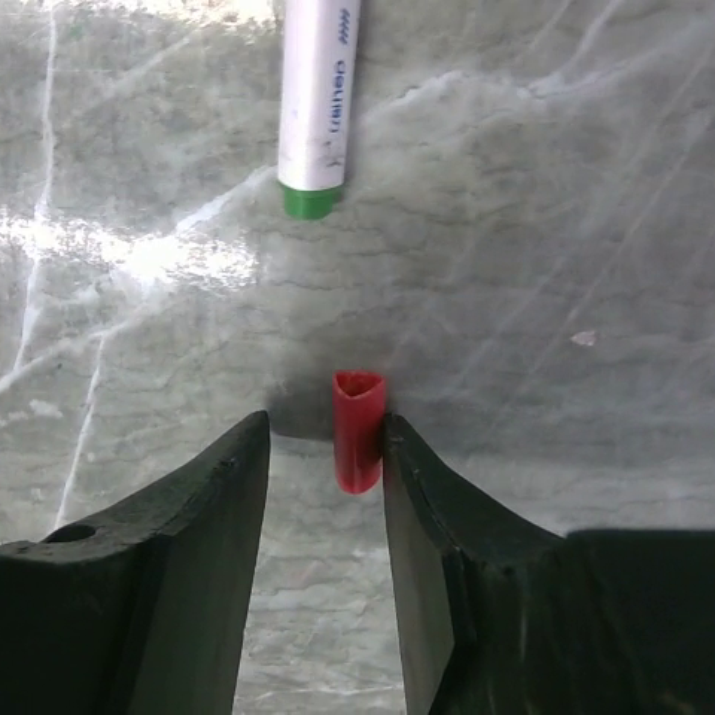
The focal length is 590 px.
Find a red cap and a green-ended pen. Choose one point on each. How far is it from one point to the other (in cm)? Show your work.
Red cap: pixel (358, 429), depth ≈ 14.5 cm
Green-ended pen: pixel (318, 105), depth ≈ 10.5 cm
Offset across the image ≈ 6.4 cm
Depth offset = 14.5 - 10.5 = 4.0 cm
Total distance = sqrt(offset across the image^2 + depth offset^2) = sqrt(6.4^2 + 4.0^2) = 7.5 cm
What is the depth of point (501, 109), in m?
0.112
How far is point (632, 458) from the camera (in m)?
0.147
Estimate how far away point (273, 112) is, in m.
0.117
